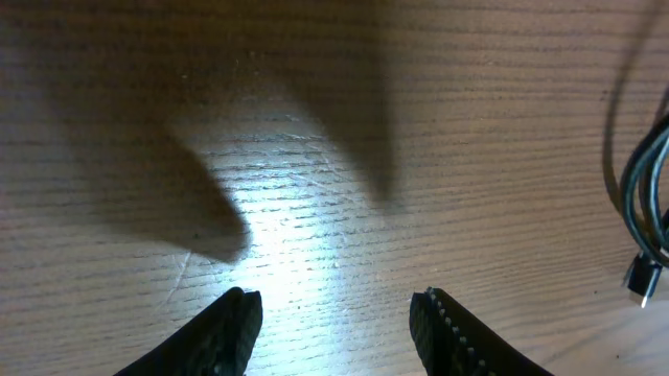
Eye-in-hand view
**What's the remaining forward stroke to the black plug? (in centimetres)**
Approximately 7.3 centimetres.

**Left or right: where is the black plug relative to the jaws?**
Right for the black plug.

